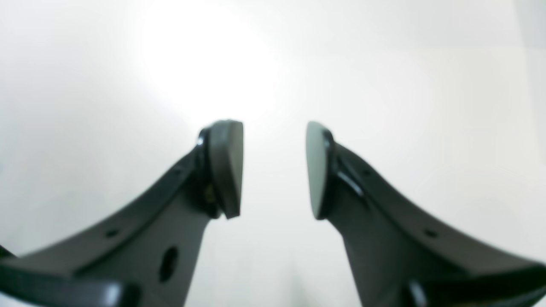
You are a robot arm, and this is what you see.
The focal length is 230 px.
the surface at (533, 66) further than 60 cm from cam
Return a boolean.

false

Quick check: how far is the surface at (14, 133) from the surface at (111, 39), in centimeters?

about 12.2 cm

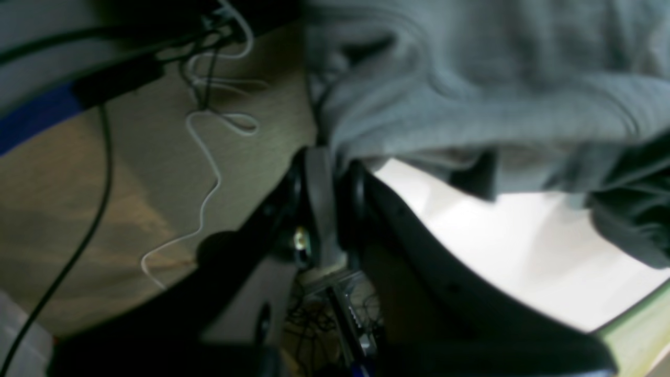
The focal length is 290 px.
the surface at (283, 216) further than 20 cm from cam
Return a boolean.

false

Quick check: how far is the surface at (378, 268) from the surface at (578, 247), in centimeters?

about 23.1 cm

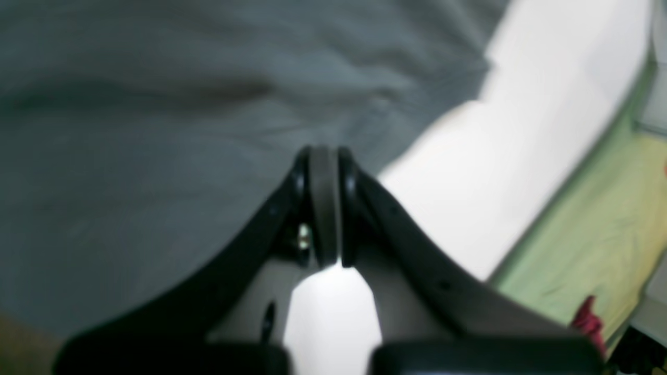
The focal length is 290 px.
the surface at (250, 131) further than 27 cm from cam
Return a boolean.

false

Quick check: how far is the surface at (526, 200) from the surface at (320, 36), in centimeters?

about 26.3 cm

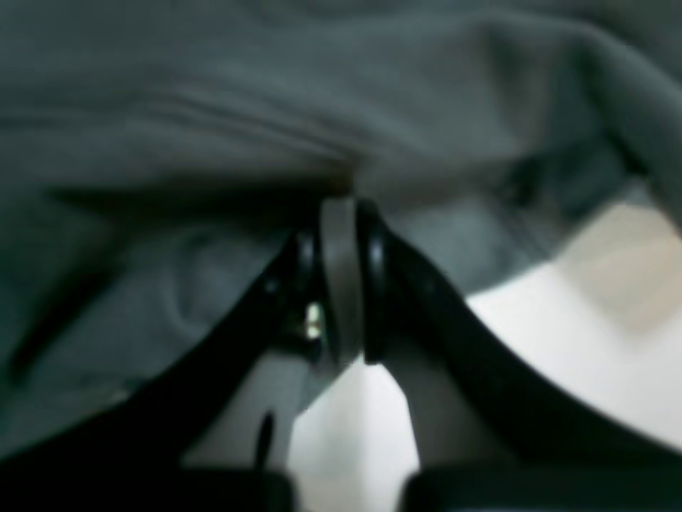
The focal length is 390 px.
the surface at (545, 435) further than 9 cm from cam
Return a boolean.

false

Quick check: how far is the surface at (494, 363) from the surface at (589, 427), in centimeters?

about 1.5 cm

